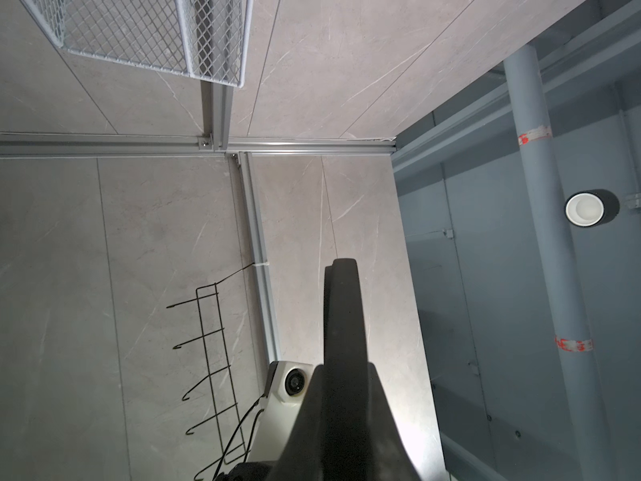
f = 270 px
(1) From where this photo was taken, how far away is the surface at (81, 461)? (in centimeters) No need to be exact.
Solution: 56
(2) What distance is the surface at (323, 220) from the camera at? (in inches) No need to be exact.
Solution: 30
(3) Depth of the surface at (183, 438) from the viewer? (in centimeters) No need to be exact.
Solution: 62
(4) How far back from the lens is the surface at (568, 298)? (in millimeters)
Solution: 1398
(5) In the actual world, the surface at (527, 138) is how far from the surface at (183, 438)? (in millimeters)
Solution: 1989
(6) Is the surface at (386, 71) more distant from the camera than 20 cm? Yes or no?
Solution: yes
